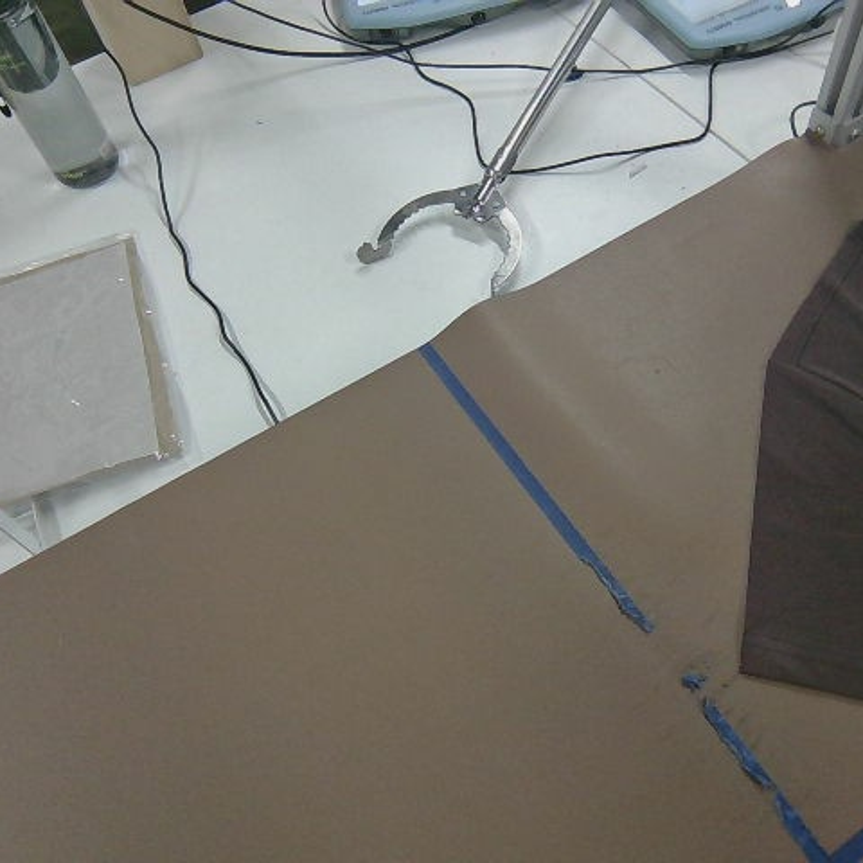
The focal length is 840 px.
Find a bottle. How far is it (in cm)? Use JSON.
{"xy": [9, 36], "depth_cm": 73.1}
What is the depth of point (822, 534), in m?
0.50
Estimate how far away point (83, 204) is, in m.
0.87
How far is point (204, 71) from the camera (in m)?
0.97
